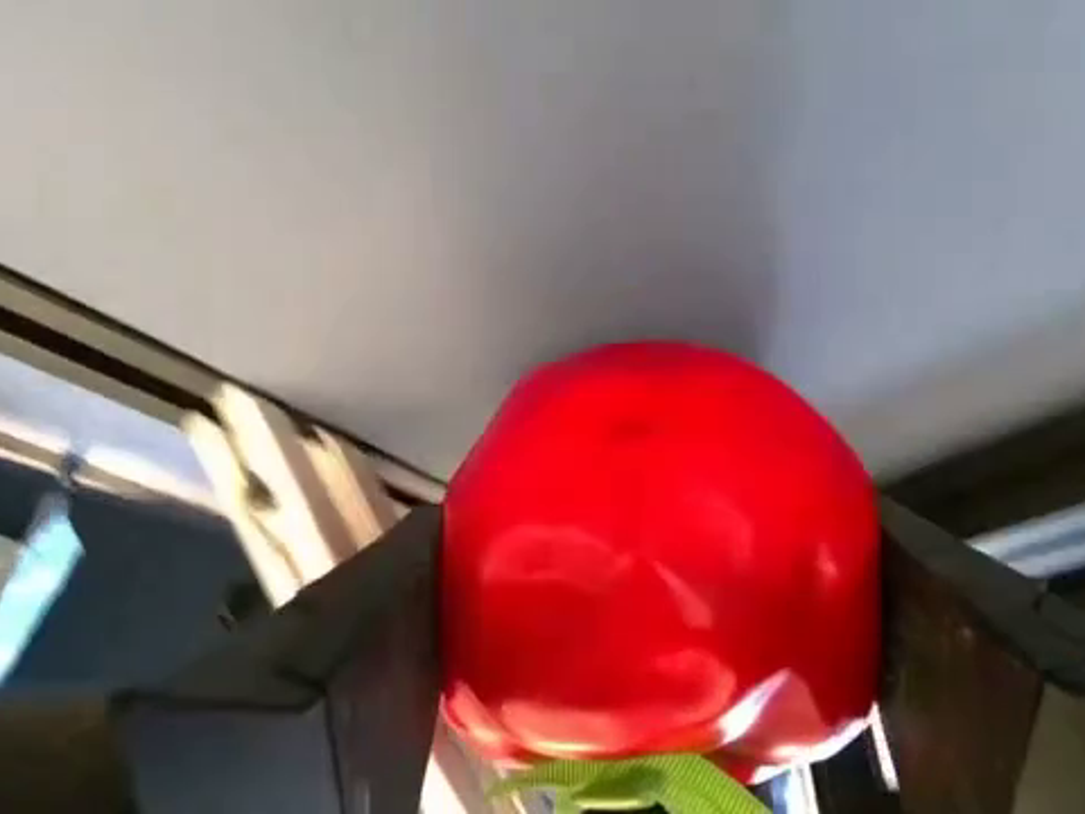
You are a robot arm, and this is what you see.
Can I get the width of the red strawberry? 5.1 cm
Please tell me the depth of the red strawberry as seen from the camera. 8.0 cm
